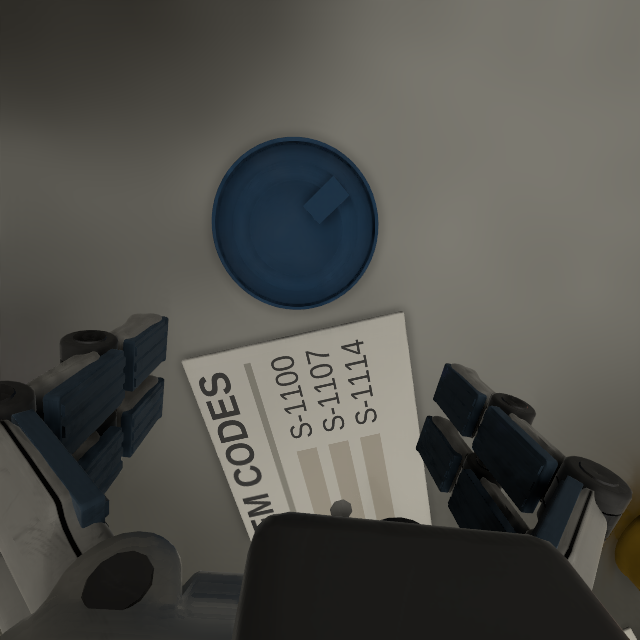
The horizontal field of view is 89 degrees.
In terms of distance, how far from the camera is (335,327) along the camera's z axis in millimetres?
255

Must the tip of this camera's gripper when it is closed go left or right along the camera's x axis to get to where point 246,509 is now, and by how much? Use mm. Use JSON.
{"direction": "left", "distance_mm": 62}

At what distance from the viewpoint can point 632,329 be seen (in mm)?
277

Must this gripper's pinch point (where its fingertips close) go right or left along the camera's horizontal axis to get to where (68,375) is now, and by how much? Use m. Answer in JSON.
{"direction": "left", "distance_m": 0.058}

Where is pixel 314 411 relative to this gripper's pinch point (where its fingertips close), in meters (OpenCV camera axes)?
(0.002, 0.047, 0.130)

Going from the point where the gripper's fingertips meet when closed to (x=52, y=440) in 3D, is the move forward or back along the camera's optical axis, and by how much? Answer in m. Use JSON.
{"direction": "back", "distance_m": 0.085}

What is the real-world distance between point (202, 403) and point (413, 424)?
0.18 metres

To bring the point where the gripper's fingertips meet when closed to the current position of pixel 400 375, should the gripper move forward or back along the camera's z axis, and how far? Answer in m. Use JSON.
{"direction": "forward", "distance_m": 0.125}

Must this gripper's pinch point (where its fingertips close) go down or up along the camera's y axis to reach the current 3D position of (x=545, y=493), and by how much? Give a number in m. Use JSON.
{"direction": "down", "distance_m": 0.021}

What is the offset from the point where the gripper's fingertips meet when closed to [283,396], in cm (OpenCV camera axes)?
(-2.3, 3.3, 12.4)

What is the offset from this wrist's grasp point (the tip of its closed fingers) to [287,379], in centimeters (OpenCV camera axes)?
(-2.0, 1.8, 11.9)

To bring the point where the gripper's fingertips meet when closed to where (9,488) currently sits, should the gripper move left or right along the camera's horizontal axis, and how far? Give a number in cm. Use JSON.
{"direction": "left", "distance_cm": 4.6}

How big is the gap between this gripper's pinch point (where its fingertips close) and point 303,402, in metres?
0.13

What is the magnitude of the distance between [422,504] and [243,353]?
0.23m

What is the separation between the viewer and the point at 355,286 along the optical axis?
0.817 feet

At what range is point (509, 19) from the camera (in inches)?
7.96

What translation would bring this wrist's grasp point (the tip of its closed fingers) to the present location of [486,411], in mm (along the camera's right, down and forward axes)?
(66, 1, -32)

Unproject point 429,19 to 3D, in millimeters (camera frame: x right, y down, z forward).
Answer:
(67, -185, 199)

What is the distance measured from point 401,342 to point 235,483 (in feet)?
0.64

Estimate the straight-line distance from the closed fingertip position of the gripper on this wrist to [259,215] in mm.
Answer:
106
